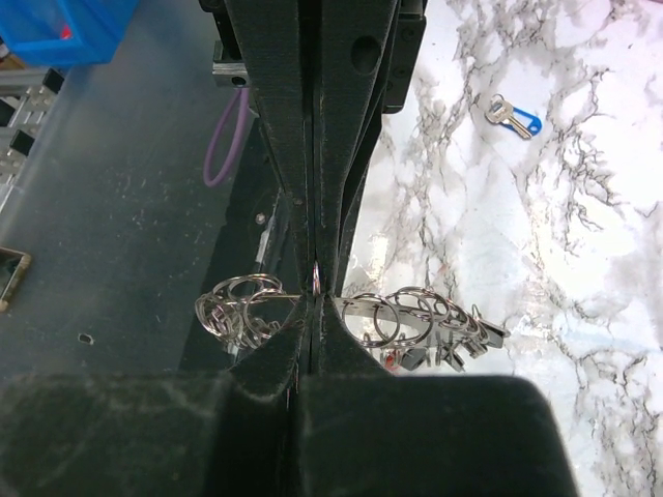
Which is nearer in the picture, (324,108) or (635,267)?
(324,108)

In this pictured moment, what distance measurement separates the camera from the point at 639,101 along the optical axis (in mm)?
372

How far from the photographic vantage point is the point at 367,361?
0.086 meters

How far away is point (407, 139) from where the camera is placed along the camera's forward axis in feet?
1.414

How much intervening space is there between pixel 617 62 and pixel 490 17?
143 millimetres

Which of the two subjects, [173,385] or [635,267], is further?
[635,267]

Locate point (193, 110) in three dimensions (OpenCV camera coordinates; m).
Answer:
(-0.188, -0.188, 0.540)

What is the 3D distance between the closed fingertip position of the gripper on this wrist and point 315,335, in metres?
0.046

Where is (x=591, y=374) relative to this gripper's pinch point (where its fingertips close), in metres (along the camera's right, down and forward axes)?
(0.204, 0.075, 0.161)

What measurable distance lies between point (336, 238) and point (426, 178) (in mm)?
295

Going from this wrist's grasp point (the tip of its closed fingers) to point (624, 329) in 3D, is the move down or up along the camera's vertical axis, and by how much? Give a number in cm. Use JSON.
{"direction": "down", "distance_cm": 4.2}

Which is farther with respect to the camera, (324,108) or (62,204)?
(62,204)

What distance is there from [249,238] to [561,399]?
1.066 ft

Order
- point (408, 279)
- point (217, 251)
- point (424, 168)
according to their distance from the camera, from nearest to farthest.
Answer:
point (408, 279) < point (424, 168) < point (217, 251)

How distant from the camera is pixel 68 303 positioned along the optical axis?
48.6 cm

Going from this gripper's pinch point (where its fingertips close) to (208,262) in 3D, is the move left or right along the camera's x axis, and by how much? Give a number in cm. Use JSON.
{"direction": "left", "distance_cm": 13.2}

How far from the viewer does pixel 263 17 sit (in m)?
0.102

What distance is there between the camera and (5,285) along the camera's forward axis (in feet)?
1.671

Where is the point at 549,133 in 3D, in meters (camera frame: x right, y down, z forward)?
(0.207, -0.113, 0.387)

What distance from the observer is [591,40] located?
408mm

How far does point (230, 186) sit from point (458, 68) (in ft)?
0.945

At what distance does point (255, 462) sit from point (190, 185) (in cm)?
48.5

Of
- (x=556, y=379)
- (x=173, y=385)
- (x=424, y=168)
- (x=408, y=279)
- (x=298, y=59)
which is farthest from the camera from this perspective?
(x=424, y=168)

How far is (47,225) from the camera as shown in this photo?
547mm

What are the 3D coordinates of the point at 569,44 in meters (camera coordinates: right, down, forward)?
(0.242, -0.213, 0.415)

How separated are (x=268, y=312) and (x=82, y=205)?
32.6 cm

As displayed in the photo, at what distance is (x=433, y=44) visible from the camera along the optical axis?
46.6 centimetres
